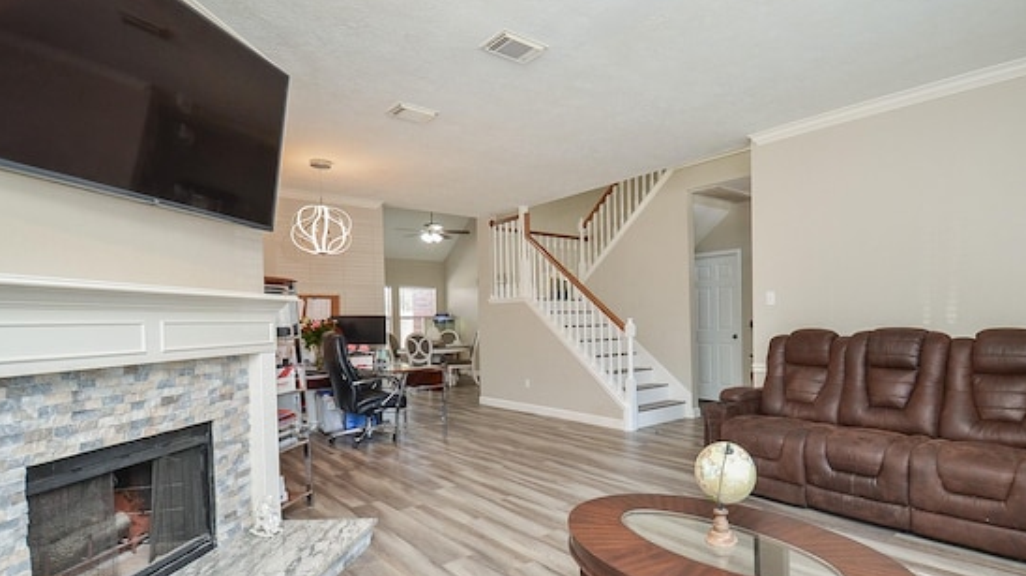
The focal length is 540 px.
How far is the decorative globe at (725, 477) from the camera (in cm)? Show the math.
Edge pixels: (724, 440), (724, 505)
Physical span: about 22.2 cm
Span in pixels = 505 - 440 = 65 px
Depth = focal length * physical span / span in pixels = 540 * 22.2 / 65 = 184.4 cm
